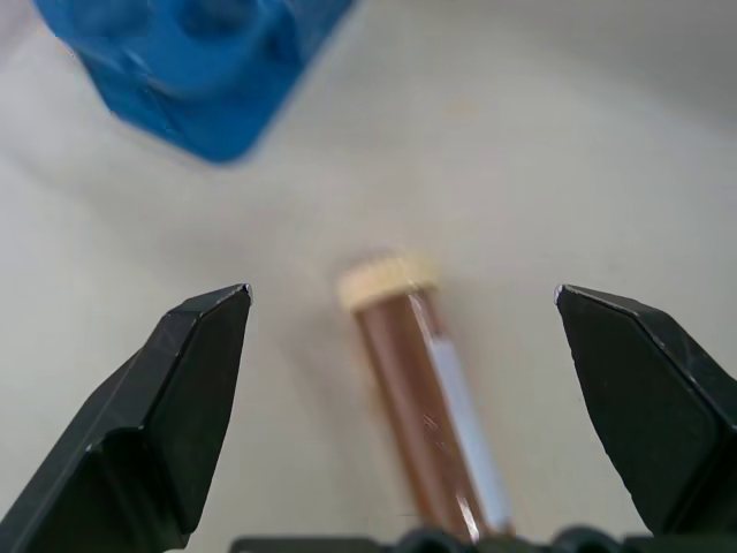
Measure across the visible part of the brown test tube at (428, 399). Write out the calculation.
Real size ≈ 2.7 cm
Opposite edges: (388, 412), (467, 388)
Apparent size = √((467 − 388)² + (412 − 388)²) = 83 px
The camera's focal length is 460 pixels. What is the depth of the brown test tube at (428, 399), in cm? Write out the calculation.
Depth = focal length × real size ÷ apparent size = 460 × 2.7 ÷ 83 = 15.0 cm
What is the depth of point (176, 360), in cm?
6.7
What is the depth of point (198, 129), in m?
0.186
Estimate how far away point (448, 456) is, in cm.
14.2
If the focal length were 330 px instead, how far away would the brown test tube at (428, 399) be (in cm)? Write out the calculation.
Depth = focal length × real size ÷ apparent size = 330 × 2.7 ÷ 83 = 10.7 cm
